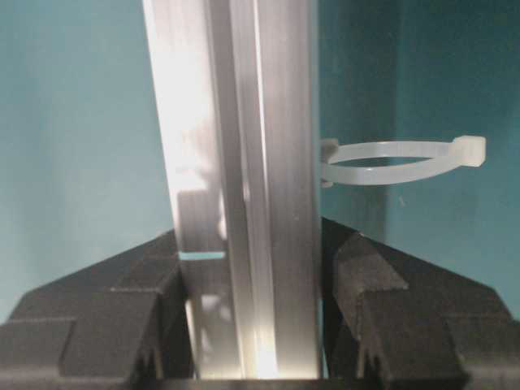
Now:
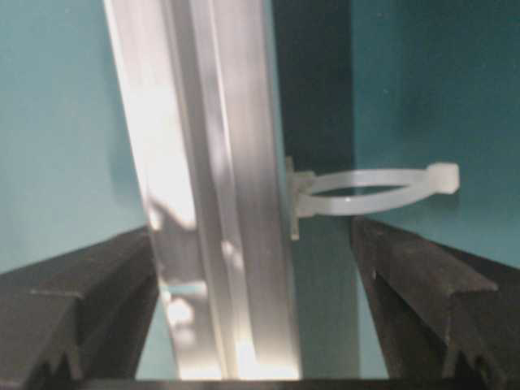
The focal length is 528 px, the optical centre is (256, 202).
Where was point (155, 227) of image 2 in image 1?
moved
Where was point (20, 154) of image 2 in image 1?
[62, 63]
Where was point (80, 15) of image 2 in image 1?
out of view
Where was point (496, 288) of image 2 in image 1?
on the gripper
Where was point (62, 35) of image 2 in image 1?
out of view
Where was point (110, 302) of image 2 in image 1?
on the gripper
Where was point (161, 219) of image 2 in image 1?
moved
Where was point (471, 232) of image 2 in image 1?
hidden
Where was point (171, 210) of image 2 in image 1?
moved
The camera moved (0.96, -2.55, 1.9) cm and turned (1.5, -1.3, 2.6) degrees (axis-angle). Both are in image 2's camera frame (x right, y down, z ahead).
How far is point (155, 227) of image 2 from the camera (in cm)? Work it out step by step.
Same point in image 1: it moved, so can't triangulate
Depth ≈ 11.3 cm
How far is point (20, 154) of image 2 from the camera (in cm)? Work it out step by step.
Same point in image 1: (62, 63)
Lens distortion: small
With the camera's turn undone = (62, 63) rotated by (-1.5, 1.3, -2.6) degrees = (71, 87)
Parallax in y = 87 - 154 = -67 px
Pixels from centre = 87 - 202 = -115 px
Depth = (focal length × move down - pixels from centre × move ahead) / parallax = (528 × (-2.55) - (-115) × 1.9) / (-67) = (-1346.4 - (-218.5)) / (-67) = -1127.9 / (-67) = 16.8 cm
